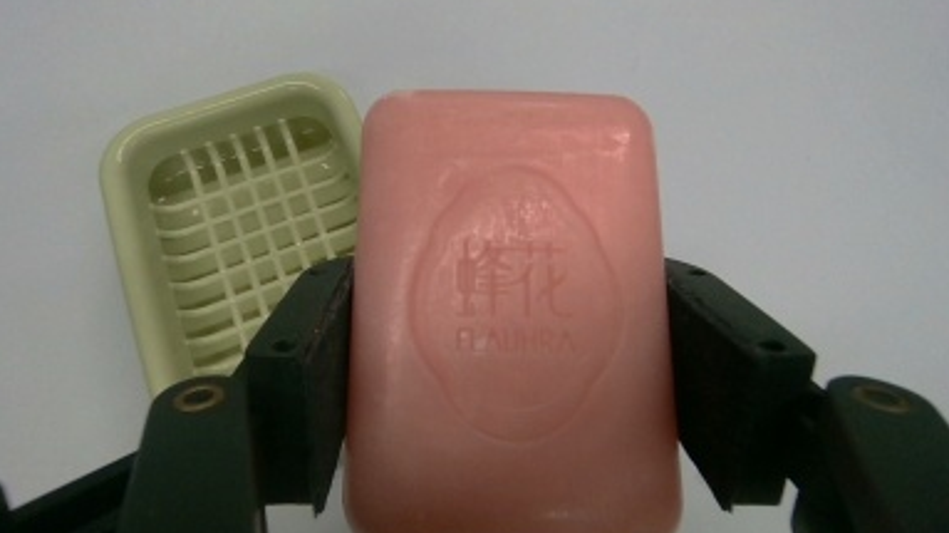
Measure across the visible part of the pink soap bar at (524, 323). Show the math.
True size ~ 4.9 cm
Edge pixels: (353, 323), (665, 323)
Size in pixels = 665 - 353 = 312 px
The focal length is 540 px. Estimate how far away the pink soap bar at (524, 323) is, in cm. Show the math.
Distance from the camera = focal length * true size / size in pixels = 540 * 4.9 / 312 = 8.5 cm
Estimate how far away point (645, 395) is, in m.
0.08
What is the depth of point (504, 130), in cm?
8.8
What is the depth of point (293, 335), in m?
0.07
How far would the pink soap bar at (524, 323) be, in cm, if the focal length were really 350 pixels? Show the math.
Distance from the camera = focal length * true size / size in pixels = 350 * 4.9 / 312 = 5.5 cm
